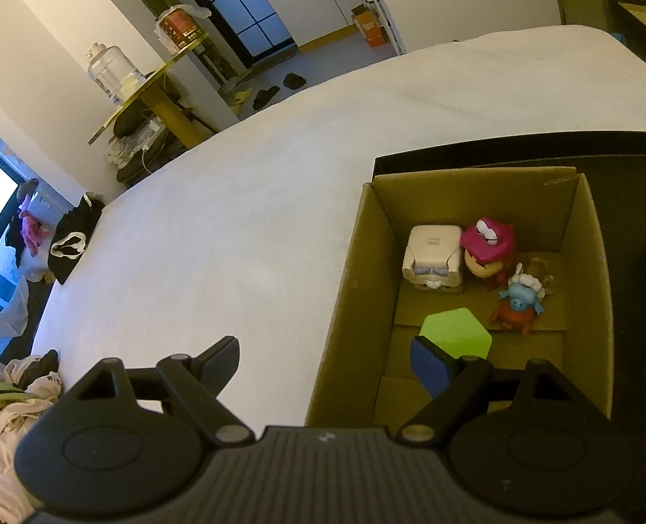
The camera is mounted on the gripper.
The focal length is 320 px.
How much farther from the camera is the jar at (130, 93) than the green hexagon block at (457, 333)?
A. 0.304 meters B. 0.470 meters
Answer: B.
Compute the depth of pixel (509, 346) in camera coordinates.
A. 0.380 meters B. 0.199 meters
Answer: B.
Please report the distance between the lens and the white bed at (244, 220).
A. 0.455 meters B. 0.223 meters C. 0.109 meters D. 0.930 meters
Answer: A.
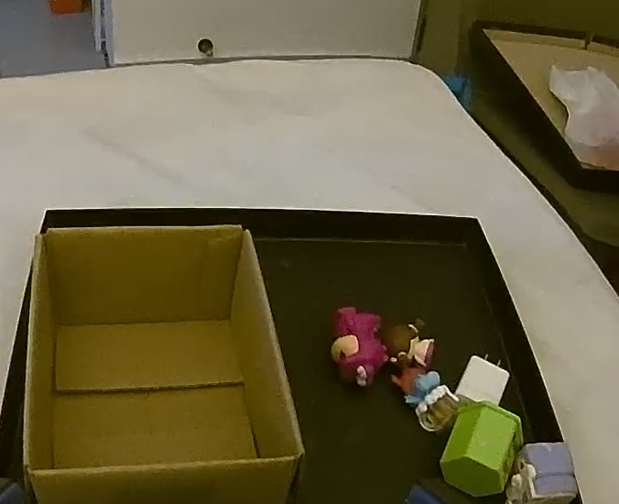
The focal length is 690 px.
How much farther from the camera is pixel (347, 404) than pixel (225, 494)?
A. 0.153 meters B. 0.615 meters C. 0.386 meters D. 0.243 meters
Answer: A.
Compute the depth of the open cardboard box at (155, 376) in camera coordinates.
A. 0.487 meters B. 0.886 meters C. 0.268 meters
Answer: A.
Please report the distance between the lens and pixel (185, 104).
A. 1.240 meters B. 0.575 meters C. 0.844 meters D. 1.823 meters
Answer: C.
